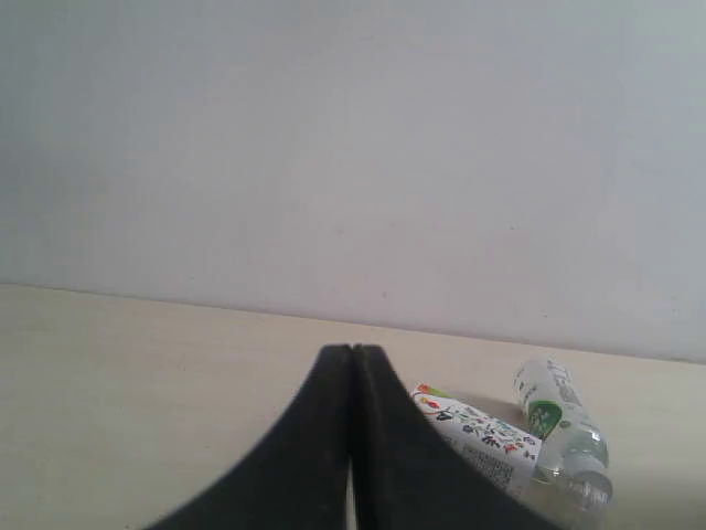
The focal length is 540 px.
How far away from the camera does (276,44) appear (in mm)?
609

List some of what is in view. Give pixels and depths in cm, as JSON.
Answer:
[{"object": "stubby bottle", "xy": [546, 403], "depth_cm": 53.1}]

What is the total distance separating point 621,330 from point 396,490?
2.768 feet

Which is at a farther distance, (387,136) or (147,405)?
(387,136)

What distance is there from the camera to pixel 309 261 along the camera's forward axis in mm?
702

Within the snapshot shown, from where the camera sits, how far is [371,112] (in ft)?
2.125

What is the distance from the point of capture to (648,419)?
25.89 inches

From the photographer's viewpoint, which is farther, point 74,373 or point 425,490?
point 74,373

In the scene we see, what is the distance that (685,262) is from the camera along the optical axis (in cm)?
78.0

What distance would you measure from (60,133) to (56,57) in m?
0.080

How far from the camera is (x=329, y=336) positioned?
0.687m

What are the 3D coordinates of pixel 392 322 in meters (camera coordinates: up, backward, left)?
(-0.114, -0.750, -0.057)

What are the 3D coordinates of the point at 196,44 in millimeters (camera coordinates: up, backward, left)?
(214, -598, 169)

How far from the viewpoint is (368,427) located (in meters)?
0.084

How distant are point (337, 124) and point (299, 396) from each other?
58.0cm

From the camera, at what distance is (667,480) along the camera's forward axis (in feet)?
1.779

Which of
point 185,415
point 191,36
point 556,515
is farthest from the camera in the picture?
point 191,36

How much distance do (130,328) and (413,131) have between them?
1.302 ft
